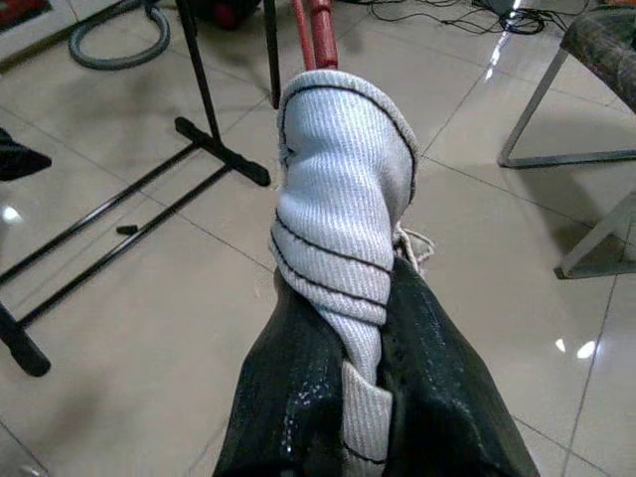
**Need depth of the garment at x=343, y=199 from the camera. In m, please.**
Maybe 0.066 metres.

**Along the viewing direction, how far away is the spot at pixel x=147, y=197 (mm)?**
1122 millimetres or so.

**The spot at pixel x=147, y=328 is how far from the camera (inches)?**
Depth: 35.3 inches.

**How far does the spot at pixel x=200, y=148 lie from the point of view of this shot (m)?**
That's 1.220 metres.

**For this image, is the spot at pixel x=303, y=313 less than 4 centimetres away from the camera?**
No.

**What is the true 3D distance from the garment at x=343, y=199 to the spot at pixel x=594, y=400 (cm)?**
It comes to 98.1 centimetres.

